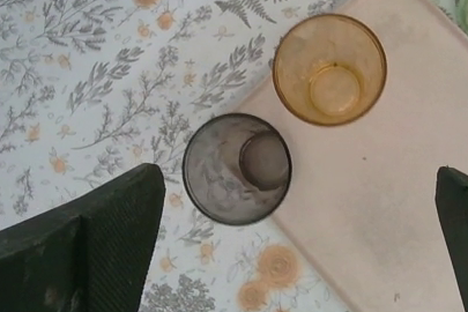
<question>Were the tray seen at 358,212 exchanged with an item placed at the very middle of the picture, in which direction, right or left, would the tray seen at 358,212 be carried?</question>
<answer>Left</answer>
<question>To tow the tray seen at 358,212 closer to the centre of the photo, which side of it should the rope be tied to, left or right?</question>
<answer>Left</answer>
